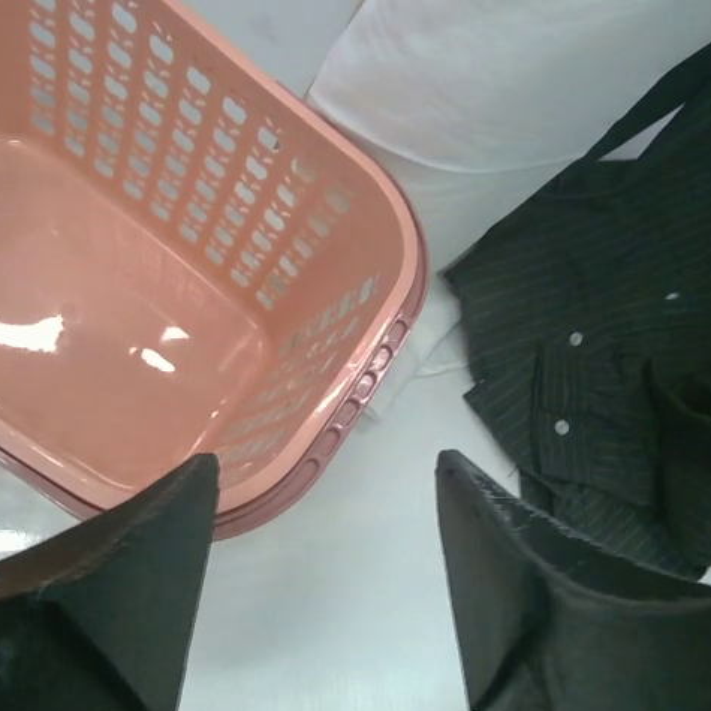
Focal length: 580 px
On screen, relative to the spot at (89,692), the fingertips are higher.
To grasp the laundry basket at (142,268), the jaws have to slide left.
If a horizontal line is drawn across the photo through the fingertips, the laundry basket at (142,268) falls above it.
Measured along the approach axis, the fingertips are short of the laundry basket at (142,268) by 9.0in.
